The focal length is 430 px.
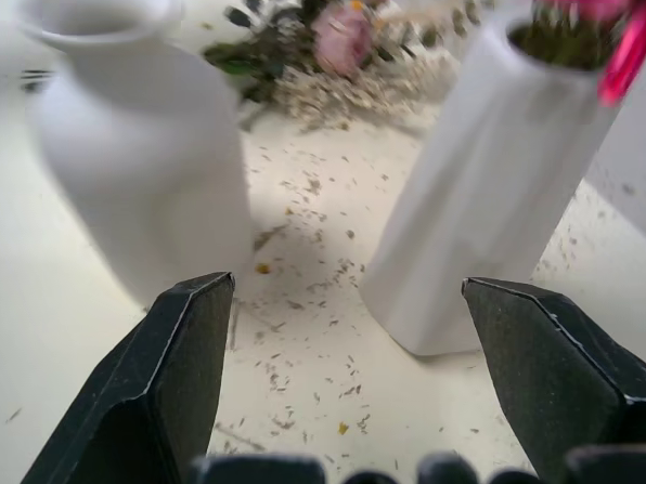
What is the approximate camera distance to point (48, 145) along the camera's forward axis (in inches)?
5.76

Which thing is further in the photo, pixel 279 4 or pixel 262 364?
pixel 279 4

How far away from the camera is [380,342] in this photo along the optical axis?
226 mm

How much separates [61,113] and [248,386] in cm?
14.0

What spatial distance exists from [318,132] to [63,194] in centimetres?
19.7

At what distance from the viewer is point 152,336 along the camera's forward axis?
66mm

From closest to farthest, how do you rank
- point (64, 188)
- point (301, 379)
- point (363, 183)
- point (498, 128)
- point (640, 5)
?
point (640, 5), point (498, 128), point (64, 188), point (301, 379), point (363, 183)

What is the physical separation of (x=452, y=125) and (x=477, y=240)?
42 mm

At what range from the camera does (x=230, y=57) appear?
323 millimetres

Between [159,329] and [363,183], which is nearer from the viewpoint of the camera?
[159,329]

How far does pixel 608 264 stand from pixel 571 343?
253mm

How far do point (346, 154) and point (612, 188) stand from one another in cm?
19.9

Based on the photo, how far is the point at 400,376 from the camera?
215 millimetres

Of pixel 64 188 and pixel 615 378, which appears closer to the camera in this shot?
pixel 615 378

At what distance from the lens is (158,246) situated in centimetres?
16.9

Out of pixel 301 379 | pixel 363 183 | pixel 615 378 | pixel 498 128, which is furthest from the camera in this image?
pixel 363 183

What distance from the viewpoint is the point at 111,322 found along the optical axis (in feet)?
0.702

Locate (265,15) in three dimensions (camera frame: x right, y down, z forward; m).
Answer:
(-0.047, -0.183, 0.343)

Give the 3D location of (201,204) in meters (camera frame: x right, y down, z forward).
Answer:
(-0.047, -0.015, 0.164)

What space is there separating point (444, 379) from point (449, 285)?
0.068 meters

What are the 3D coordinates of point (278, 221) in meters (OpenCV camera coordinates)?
(-0.028, -0.013, 0.268)

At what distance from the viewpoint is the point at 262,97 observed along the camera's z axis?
0.328 metres

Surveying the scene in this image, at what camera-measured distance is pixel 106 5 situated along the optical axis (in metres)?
0.146
